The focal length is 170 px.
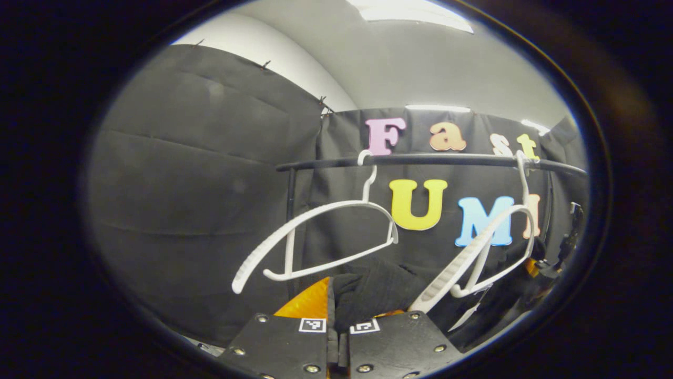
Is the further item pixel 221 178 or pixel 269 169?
pixel 269 169

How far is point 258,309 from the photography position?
0.660m

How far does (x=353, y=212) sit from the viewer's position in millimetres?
959

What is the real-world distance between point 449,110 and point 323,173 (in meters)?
1.124

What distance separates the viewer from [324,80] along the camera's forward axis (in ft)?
7.116

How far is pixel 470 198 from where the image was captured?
0.699m

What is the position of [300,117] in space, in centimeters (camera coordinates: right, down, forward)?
(-25.9, -62.0, 109.7)

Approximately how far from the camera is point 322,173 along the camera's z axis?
1118 mm

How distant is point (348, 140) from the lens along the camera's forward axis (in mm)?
1175

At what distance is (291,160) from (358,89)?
2.615 m

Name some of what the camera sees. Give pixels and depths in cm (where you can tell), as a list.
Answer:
- tilted white hanger (473, 252)
- rail (431, 159): 22.3 cm

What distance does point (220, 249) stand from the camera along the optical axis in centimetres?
58.5

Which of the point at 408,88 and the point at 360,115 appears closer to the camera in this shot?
the point at 360,115

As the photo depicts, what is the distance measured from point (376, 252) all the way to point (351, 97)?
328.2 cm

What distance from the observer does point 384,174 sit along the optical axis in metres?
0.972

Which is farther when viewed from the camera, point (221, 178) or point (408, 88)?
point (408, 88)

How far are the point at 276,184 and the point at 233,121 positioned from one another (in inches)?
18.09

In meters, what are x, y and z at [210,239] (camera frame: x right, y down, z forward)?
(-0.546, 0.234, 0.554)
